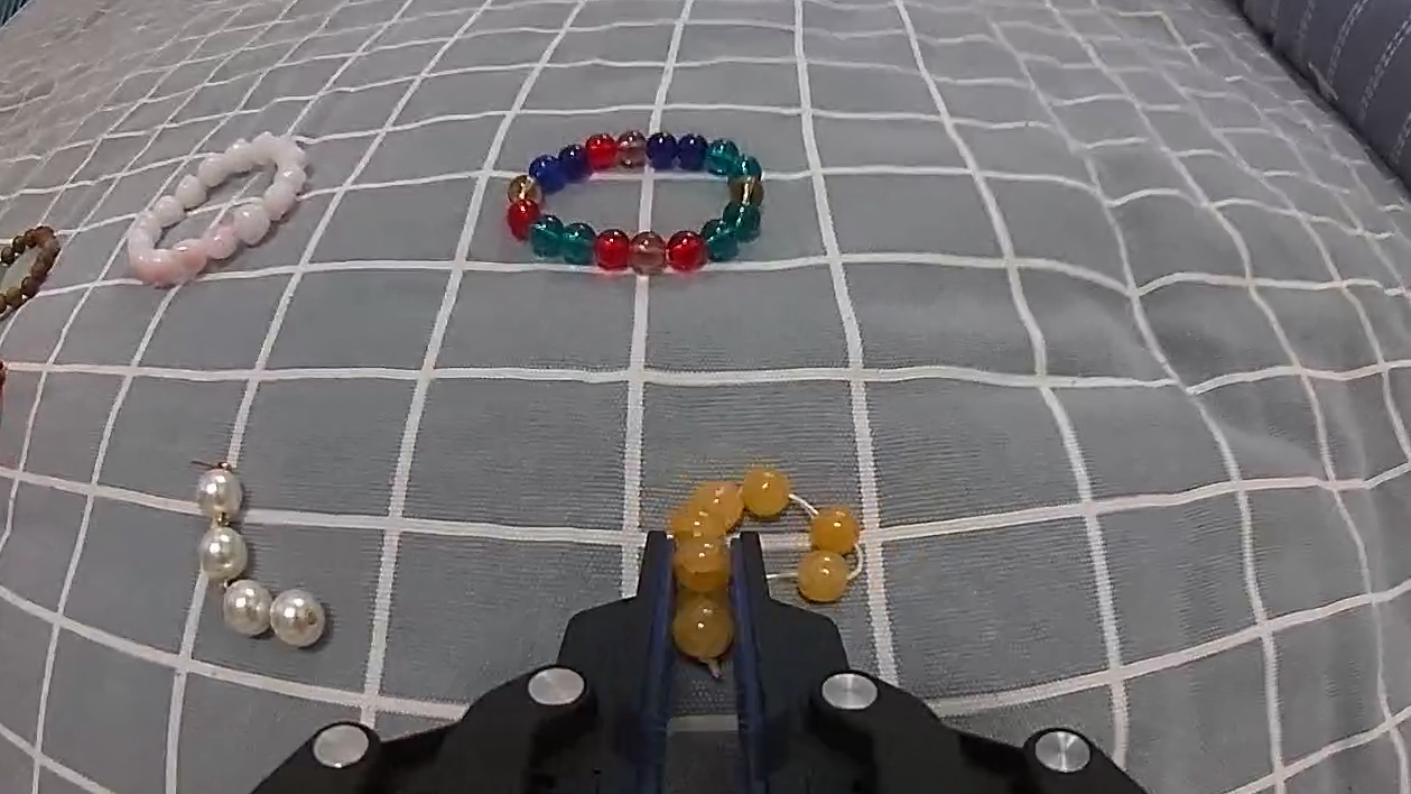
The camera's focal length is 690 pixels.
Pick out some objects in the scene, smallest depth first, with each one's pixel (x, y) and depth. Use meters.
- white pearl bead string: [249, 607]; 0.112 m
- white pearl bead string: [247, 224]; 0.172 m
- multicolored bead bracelet: [720, 239]; 0.174 m

